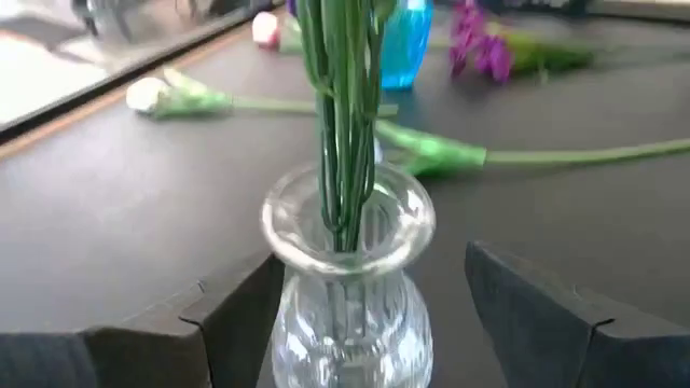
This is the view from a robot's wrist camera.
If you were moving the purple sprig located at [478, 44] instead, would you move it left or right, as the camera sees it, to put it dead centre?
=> Left.
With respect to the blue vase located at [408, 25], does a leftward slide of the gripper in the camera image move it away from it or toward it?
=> Away from it.
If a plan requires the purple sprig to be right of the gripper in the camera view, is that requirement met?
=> Yes.
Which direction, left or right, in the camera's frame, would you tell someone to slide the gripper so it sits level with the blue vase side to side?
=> Right.
